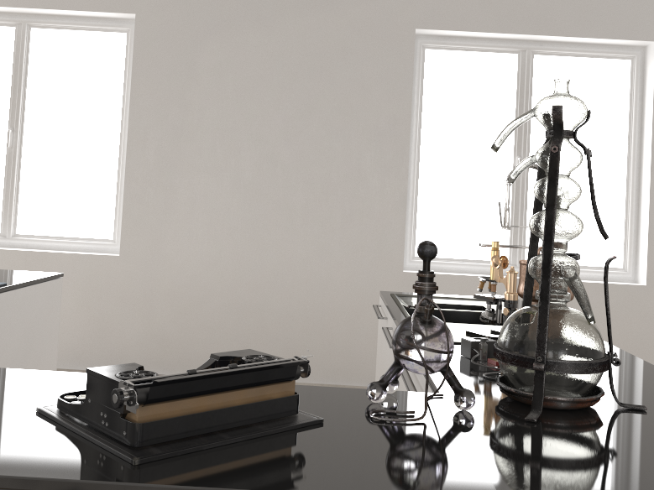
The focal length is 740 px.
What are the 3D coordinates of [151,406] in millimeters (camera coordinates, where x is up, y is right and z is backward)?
(-234, -256, -1109)

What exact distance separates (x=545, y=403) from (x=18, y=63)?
5174 mm

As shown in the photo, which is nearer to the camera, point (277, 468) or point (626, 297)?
point (277, 468)

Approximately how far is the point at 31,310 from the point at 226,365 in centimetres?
205

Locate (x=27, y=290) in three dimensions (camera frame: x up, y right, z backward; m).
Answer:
(-0.18, -1.21, -3.03)

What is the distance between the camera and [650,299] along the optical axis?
5376 mm

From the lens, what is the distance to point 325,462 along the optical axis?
3.59ft

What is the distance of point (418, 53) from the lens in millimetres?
5457

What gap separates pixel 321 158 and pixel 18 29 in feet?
8.22

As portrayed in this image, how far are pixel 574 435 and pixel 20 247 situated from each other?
16.7 ft

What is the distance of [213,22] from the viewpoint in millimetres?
5300

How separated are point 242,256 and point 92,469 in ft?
14.4

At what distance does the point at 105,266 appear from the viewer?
5.39m

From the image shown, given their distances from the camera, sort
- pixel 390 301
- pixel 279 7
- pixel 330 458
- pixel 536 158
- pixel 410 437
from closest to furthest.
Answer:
pixel 330 458 → pixel 410 437 → pixel 536 158 → pixel 390 301 → pixel 279 7

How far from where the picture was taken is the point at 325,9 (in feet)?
17.4

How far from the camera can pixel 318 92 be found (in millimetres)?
5320

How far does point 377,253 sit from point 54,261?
233 cm

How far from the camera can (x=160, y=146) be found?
17.5 feet

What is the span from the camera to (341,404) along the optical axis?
55.5 inches

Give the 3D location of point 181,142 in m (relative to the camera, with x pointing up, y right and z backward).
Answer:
(0.75, -1.06, -5.35)

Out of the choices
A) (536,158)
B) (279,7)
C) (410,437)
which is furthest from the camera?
(279,7)

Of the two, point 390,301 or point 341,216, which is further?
point 341,216

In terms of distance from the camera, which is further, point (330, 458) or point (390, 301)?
point (390, 301)
